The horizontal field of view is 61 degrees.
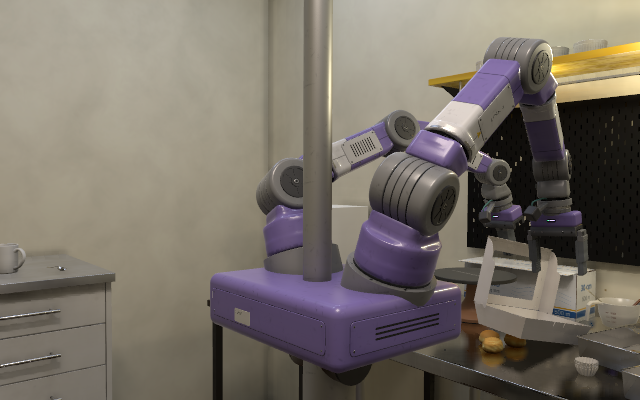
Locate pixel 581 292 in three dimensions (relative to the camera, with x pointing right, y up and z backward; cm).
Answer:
(76.6, -27.1, -159.8)

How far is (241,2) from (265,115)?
60.0cm

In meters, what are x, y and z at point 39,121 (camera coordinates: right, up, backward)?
(-1.170, 0.327, -2.275)

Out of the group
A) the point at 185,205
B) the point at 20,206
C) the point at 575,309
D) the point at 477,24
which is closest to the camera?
the point at 575,309

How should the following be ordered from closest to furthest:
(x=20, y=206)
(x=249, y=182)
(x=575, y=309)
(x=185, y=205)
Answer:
(x=575, y=309) → (x=20, y=206) → (x=185, y=205) → (x=249, y=182)

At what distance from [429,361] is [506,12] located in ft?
4.100

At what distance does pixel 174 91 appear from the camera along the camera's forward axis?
2652 millimetres

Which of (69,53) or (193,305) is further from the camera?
(193,305)

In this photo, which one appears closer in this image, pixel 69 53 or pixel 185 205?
pixel 69 53

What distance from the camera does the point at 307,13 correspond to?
95.0cm

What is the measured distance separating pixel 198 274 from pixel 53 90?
108.4cm

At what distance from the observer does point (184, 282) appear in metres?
2.714

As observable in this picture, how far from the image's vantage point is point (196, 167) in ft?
8.982

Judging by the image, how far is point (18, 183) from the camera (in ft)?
7.323

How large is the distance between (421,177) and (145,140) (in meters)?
2.008

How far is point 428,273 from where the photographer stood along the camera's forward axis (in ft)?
2.864

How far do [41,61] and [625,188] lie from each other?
222.4 cm

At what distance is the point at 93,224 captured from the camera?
2426mm

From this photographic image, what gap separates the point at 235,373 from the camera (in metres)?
2.917

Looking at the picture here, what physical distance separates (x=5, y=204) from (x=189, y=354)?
1.114m

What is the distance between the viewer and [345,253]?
7.509ft

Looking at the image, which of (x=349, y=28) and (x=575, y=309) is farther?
(x=349, y=28)

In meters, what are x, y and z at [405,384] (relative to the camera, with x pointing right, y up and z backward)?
(0.355, -0.766, -2.264)
